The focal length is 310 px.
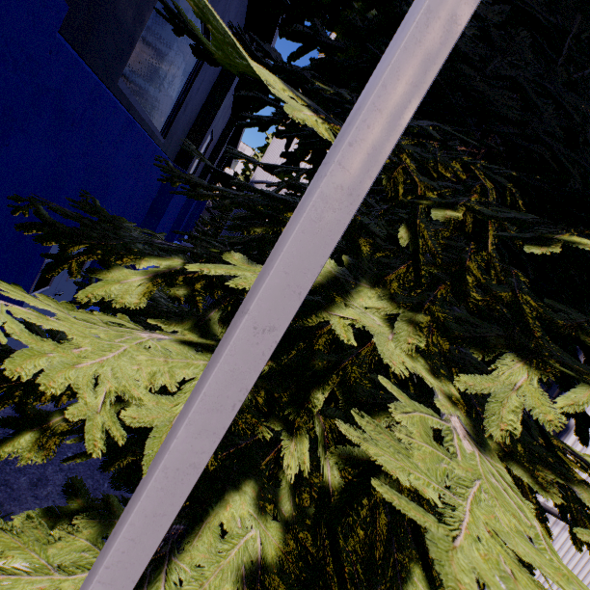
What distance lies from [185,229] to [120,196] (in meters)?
23.9

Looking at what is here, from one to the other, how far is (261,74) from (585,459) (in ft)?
18.5

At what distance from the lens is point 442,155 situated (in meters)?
3.51

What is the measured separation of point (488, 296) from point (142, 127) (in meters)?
6.80

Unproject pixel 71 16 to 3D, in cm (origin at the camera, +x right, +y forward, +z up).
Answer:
(-213, 289, 265)

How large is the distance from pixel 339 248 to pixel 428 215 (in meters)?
1.23

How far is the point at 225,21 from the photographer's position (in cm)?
768

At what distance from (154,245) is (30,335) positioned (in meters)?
2.09

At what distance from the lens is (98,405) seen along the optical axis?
4.94 feet

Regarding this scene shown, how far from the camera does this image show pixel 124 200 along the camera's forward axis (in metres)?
7.49

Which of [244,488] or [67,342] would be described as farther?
[244,488]

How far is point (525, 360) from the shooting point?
206 cm

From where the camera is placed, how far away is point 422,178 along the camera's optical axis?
284cm

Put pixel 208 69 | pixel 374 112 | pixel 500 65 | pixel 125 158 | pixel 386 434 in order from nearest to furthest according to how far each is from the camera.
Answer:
pixel 374 112 → pixel 386 434 → pixel 500 65 → pixel 125 158 → pixel 208 69

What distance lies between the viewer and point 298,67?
3.38 metres

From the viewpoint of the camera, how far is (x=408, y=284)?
3057 mm

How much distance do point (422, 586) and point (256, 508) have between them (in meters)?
1.80

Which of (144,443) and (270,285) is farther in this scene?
(144,443)

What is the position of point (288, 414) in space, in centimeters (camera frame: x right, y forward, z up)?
(-5, 243, -93)

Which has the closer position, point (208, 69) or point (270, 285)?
point (270, 285)

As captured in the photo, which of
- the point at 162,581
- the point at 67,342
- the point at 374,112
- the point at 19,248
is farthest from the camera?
the point at 19,248

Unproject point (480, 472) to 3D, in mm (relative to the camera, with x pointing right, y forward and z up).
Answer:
(836, 1407, -800)

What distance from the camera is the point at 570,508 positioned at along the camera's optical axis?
2923 millimetres
